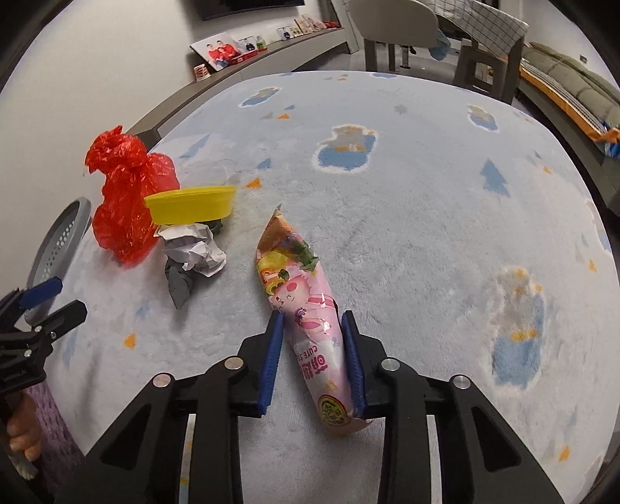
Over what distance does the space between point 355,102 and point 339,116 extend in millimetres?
52

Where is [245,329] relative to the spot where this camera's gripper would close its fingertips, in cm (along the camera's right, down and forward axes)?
(-4.1, 0.3, 0.8)

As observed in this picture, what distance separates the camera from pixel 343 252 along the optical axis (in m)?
0.153

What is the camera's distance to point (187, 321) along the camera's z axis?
0.146 meters

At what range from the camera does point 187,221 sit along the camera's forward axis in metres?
0.144

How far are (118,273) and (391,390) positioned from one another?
0.248 metres

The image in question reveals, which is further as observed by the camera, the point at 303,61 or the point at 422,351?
the point at 303,61

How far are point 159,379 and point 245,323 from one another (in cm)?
7.7

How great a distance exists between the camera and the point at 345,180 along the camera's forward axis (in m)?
0.186

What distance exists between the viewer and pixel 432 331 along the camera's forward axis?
0.119 meters

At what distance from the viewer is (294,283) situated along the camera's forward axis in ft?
0.415

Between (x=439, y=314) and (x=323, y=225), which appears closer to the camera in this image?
(x=439, y=314)

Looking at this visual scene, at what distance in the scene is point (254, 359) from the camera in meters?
0.083

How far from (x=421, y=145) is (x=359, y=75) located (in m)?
0.261

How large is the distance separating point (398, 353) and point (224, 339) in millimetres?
102

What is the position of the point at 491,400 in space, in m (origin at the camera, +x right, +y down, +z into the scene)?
(0.103, 0.078, 0.090)

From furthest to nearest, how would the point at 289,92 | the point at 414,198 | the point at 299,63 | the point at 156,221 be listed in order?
the point at 299,63 → the point at 289,92 → the point at 414,198 → the point at 156,221

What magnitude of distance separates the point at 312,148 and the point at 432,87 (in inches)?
11.34

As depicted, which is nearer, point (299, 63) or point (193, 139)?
point (193, 139)

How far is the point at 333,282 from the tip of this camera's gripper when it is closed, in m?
0.032

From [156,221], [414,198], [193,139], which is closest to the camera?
[156,221]

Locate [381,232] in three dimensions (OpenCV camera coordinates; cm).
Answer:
(4.8, -2.2, 15.6)

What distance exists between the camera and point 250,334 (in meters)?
0.135

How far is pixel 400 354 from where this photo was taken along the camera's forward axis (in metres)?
0.117

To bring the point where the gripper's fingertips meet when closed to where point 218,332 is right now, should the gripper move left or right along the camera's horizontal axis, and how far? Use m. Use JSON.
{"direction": "left", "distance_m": 0.060}

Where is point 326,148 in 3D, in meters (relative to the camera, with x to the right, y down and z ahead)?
(0.015, -0.114, 0.213)

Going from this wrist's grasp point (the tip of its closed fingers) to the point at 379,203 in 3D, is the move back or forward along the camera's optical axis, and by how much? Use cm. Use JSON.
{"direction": "forward", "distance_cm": 4.0}
